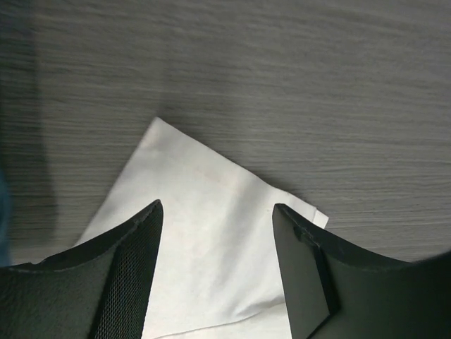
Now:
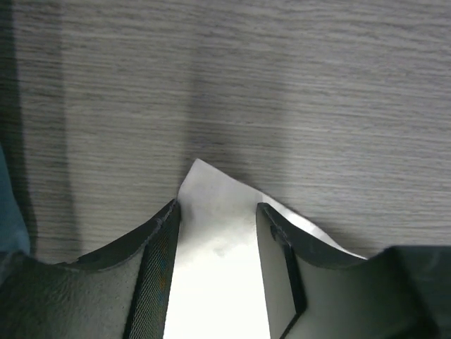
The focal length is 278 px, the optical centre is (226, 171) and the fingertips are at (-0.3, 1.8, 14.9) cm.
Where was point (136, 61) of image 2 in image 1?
[99, 41]
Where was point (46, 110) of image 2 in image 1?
[20, 82]
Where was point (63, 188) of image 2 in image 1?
[36, 150]
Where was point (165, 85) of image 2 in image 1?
[124, 61]
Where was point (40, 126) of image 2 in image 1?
[15, 95]
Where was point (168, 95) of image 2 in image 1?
[127, 70]
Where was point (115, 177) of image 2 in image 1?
[84, 139]
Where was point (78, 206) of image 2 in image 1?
[51, 166]
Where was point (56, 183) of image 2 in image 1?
[30, 146]
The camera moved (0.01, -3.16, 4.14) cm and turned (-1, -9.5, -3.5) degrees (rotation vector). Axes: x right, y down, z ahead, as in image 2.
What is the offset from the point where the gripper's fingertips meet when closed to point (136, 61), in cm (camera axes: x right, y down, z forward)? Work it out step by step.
In image 1: (99, 41)
Lens distortion: small
With the camera's turn undone = (99, 41) rotated by (1, 9.5, 3.5) degrees = (158, 37)
Disparity in y = 37 - 61 = -24 px
Pixels from centre = 37 - 171 = -134 px
Depth = (focal length · move down - pixels from centre · move ahead) / disparity = (278 · (-3.16) - (-134) · 4.14) / (-24) = (-878.48 - (-554.76)) / (-24) = -323.72 / (-24) = 13.5 cm
Right of the camera = (x - centre x) · depth / focal length = (136 - 226) · 13.5 / 278 = -4.4 cm
Down from the camera = (y - centre y) · depth / focal length = (61 - 171) · 13.5 / 278 = -5.3 cm
From the fingertips = (right, down, depth) - fingertips = (-4.4, -5.3, 13.5) - (-0.3, 1.8, 14.9) = (-4.1, -7.1, -1.4) cm
Between the fingers? no
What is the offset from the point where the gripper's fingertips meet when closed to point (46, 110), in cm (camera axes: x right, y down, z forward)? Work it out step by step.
In image 1: (20, 82)
Lens distortion: small
With the camera's turn undone = (20, 82) rotated by (1, 9.5, 3.5) degrees = (88, 76)
Disparity in x = 88 - 46 = 42 px
Pixels from centre = 88 - 226 = -138 px
Depth = (focal length · move right - pixels from centre · move ahead) / disparity = (278 · 0.01 - (-138) · 4.14) / 42 = (2.78 - (-571.32)) / 42 = 574.1 / 42 = 13.7 cm
Right of the camera = (x - centre x) · depth / focal length = (46 - 226) · 13.7 / 278 = -8.9 cm
Down from the camera = (y - centre y) · depth / focal length = (110 - 171) · 13.7 / 278 = -3.0 cm
From the fingertips = (right, down, depth) - fingertips = (-8.9, -3.0, 13.7) - (-0.3, 1.8, 14.9) = (-8.6, -4.8, -1.2) cm
Between the fingers? no
